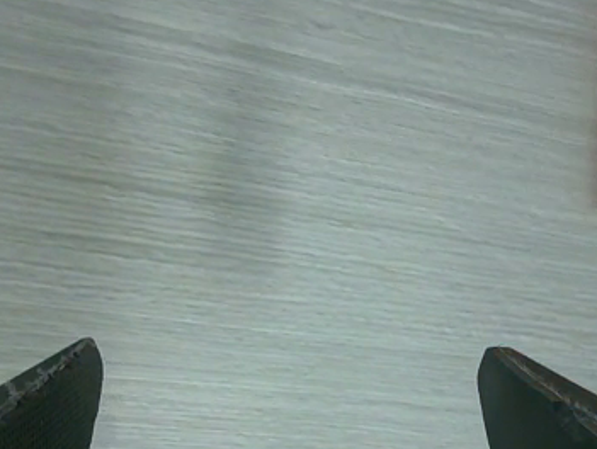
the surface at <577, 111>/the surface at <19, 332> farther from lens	The surface at <577, 111>.
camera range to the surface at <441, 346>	338 mm.
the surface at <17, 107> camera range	284 mm.
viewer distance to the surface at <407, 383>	336 mm.
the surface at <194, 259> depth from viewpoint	306 mm.
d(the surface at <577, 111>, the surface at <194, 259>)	204 mm.
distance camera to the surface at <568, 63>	334 mm.
